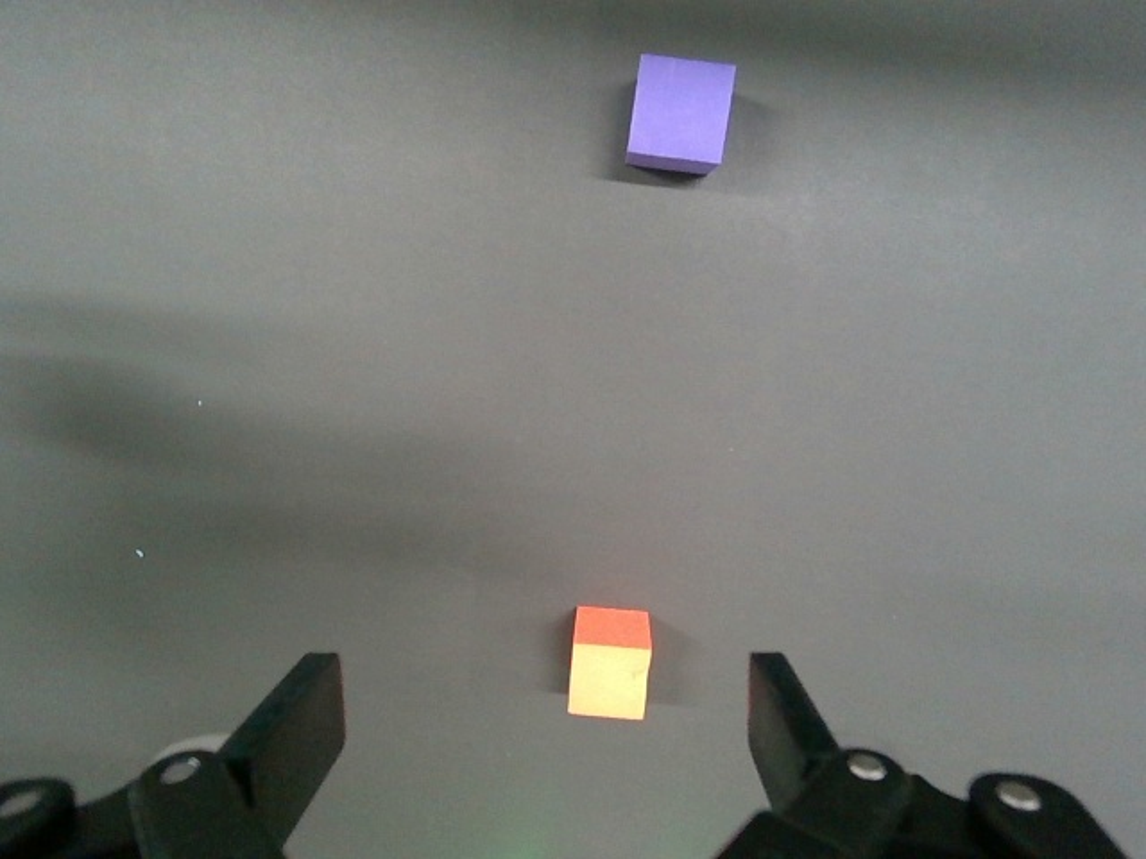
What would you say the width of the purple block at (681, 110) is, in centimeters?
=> ~6 cm
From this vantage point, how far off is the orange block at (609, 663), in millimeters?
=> ~532 mm
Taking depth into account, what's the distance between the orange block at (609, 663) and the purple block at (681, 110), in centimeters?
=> ~40 cm
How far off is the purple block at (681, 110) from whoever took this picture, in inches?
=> ~17 in
